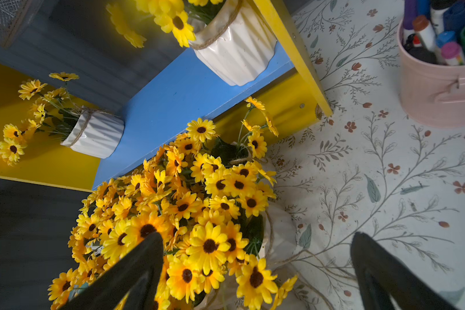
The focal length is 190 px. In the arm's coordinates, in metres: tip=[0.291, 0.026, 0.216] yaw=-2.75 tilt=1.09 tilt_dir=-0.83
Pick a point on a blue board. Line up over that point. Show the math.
Blue board: pixel (187, 93)
Spot straight below the gripper: (350, 250)
Error right in the image: about -0.193 m
Error up in the image: about 0.221 m
Image right, in the arm's axes = (cos(yaw), sin(yaw)) = (cos(-2.75), sin(-2.75)) = (-0.924, -0.382)
Image up, in the arm's axes = (-sin(yaw), cos(yaw)) = (0.382, -0.924)
Move = error right * image right + error up * image up = -0.193 * (-0.924, -0.382) + 0.221 * (0.382, -0.924) = (0.263, -0.130) m
New position = tip + move = (0.291, 0.026) + (0.263, -0.130) = (0.554, -0.104) m
Distance to move = sqrt(0.263^2 + (-0.130)^2) = 0.293 m
Lined up before the move (within 0.02 m)? 0.293 >= 0.02, so no
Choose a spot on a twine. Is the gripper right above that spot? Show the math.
Twine: pixel (210, 40)
Spot straight below the gripper: (350, 250)
Error right in the image: about -0.059 m
Error up in the image: about 0.176 m
Image right, in the arm's axes = (cos(yaw), sin(yaw)) = (cos(-2.75), sin(-2.75)) = (-0.924, -0.382)
Image up, in the arm's axes = (-sin(yaw), cos(yaw)) = (0.382, -0.924)
Move = error right * image right + error up * image up = -0.059 * (-0.924, -0.382) + 0.176 * (0.382, -0.924) = (0.122, -0.140) m
New position = tip + move = (0.291, 0.026) + (0.122, -0.140) = (0.413, -0.114) m
Distance to move = sqrt(0.122^2 + (-0.140)^2) = 0.186 m
Lined up (within 0.02 m)? 0.186 >= 0.02, so no
